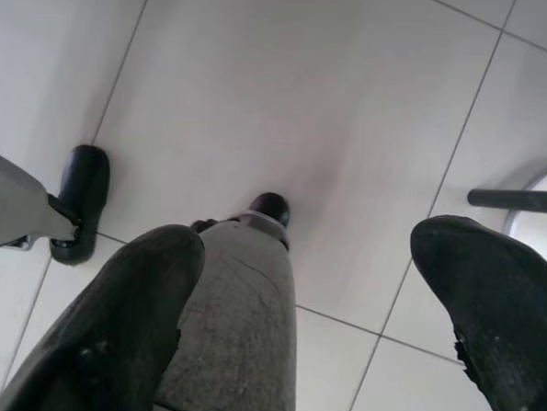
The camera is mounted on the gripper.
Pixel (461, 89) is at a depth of 60.7 centimetres.
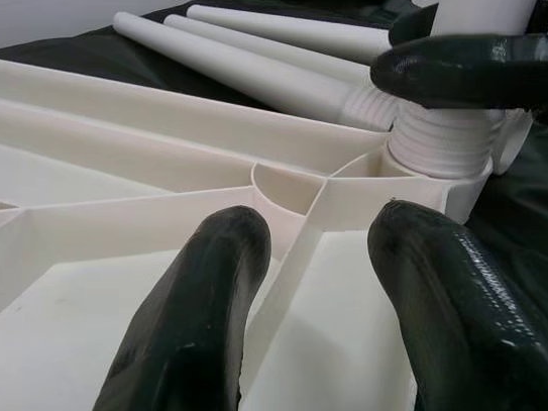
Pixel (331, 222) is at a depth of 17.9 centimetres.
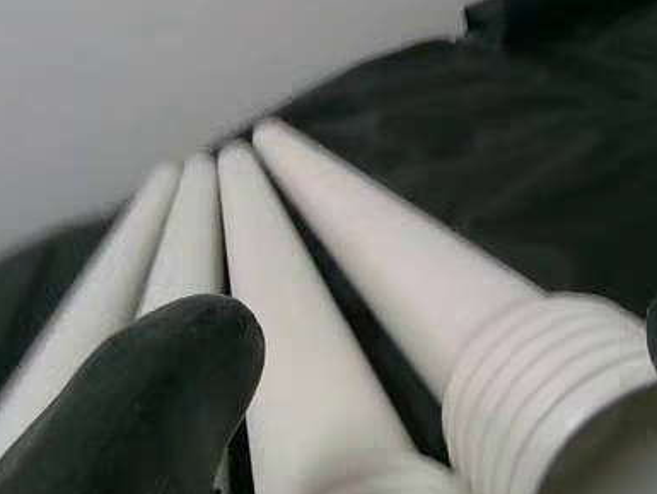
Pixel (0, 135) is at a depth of 55.9 centimetres.
